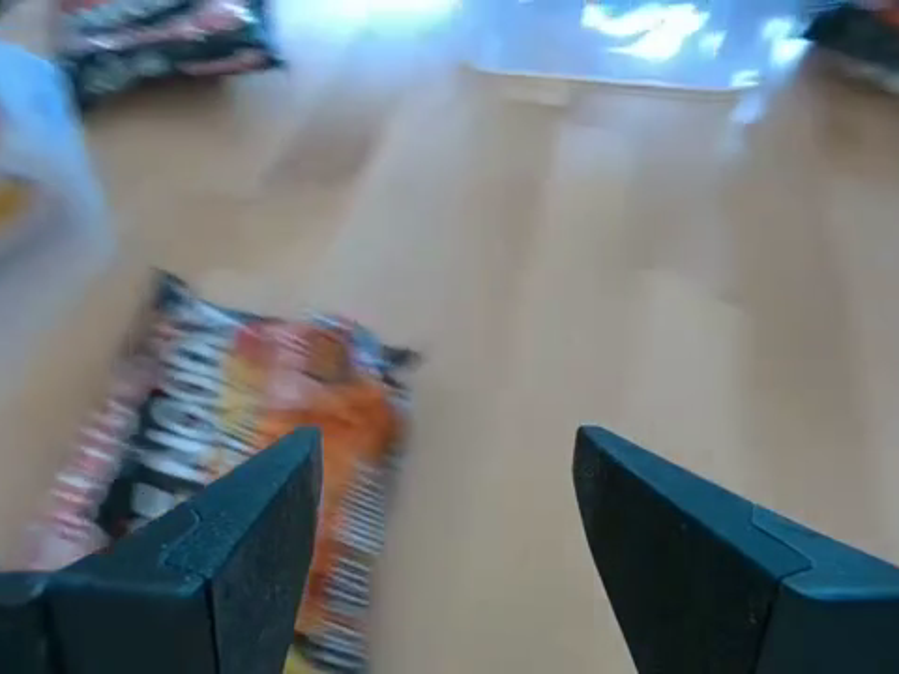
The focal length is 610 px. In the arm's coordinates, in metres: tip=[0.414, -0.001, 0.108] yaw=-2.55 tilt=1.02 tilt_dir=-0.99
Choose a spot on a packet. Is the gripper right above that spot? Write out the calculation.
Packet: at (135, 40)
Spot straight below the gripper: (413, 615)
Error right in the picture ≈ -0.147 m
Error up in the picture ≈ 0.277 m
Picture right, in the arm's axes = (cos(yaw), sin(yaw)) = (cos(-2.55), sin(-2.55)) = (-0.830, -0.558)
Picture up, in the arm's axes = (-sin(yaw), cos(yaw)) = (0.558, -0.830)
Move = error right * picture right + error up * picture up = -0.147 * (-0.830, -0.558) + 0.277 * (0.558, -0.830) = (0.277, -0.148) m
Target = tip + move = (0.414, -0.001) + (0.277, -0.148) = (0.691, -0.149) m
Length of the move = sqrt(0.277^2 + (-0.148)^2) = 0.314 m
Lined up (within 0.02 m)? 0.314 >= 0.02, so no
